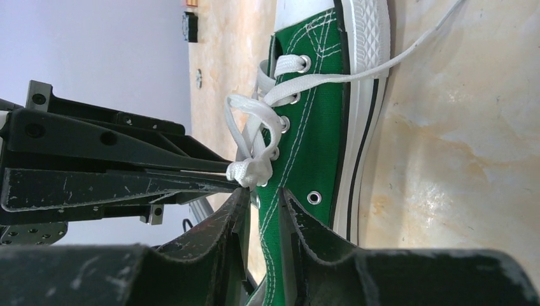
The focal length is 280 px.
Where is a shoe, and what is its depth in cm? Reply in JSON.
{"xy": [302, 141], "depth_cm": 15.4}
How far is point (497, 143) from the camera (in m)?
0.110
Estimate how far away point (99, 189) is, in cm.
14.1
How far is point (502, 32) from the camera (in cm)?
10.6
